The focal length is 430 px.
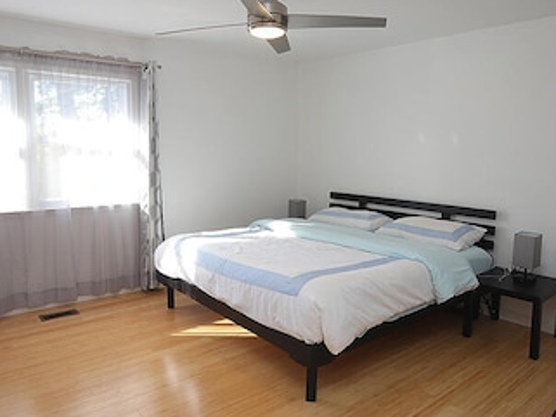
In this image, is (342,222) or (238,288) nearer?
(238,288)

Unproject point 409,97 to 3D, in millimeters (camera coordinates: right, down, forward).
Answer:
(1384, -1169, 4466)

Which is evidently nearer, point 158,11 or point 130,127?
point 158,11

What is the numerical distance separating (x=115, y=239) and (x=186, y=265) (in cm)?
125

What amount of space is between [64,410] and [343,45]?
4.03 m

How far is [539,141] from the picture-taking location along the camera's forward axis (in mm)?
3570

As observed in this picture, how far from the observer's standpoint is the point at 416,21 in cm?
363

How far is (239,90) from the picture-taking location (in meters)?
5.16

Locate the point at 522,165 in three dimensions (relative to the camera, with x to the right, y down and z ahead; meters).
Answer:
(2.12, -0.38, 3.69)

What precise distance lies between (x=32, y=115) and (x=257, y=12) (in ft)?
8.43

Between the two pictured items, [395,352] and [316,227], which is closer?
[395,352]

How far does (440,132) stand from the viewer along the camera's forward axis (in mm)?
4244

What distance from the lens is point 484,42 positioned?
381 centimetres

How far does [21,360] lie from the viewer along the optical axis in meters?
3.19

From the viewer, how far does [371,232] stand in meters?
4.21

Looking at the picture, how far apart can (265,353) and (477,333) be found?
6.00 ft

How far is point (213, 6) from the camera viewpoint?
325 cm

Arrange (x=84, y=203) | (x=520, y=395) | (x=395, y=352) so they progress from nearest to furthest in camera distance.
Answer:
(x=520, y=395), (x=395, y=352), (x=84, y=203)

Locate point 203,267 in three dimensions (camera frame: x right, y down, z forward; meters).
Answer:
(-0.57, 0.45, 3.41)

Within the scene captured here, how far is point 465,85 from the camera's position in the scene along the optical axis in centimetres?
400

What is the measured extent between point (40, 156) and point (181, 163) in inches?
53.7

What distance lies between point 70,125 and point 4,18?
3.30 feet

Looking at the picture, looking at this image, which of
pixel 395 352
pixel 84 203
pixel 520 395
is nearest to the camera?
pixel 520 395
